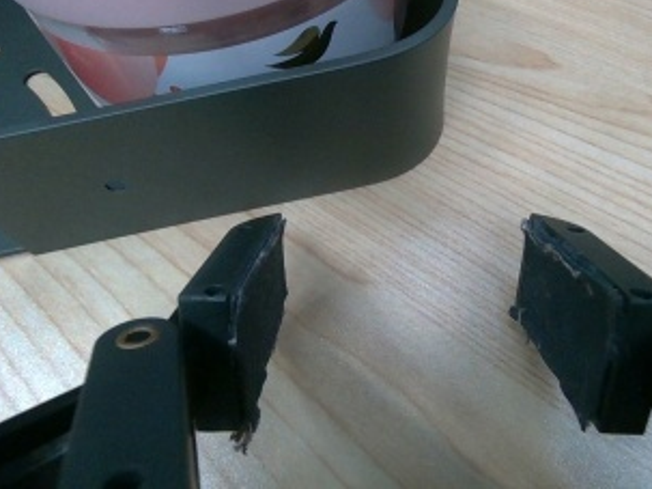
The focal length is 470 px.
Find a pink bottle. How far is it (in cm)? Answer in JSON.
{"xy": [164, 31], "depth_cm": 8.6}
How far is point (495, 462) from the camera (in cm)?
9.3
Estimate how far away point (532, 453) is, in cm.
9.3
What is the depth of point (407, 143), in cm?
12.0
